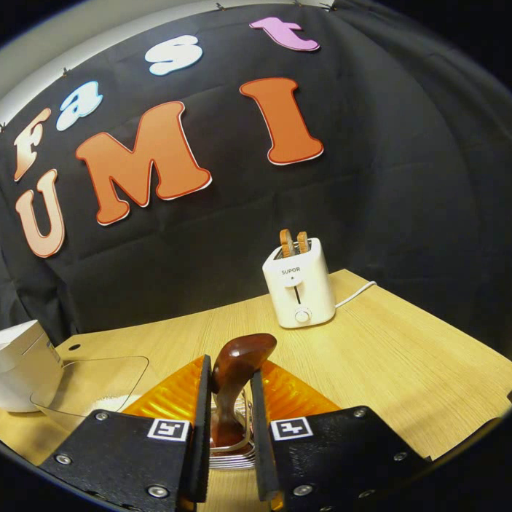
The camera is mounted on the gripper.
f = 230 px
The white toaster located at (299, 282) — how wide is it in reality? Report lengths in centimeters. 11.6 cm
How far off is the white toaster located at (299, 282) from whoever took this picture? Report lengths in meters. 0.399 m
